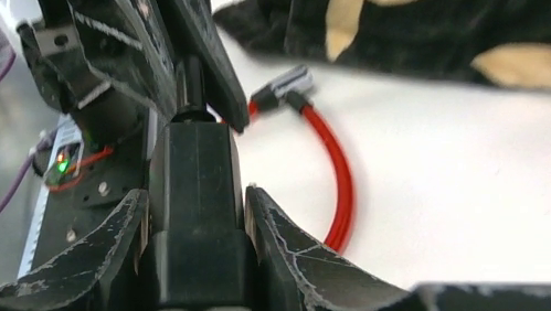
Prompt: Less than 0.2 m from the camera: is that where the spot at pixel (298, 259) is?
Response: Yes

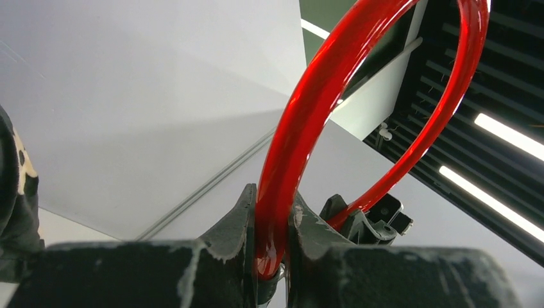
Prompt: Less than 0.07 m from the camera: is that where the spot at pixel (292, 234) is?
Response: No

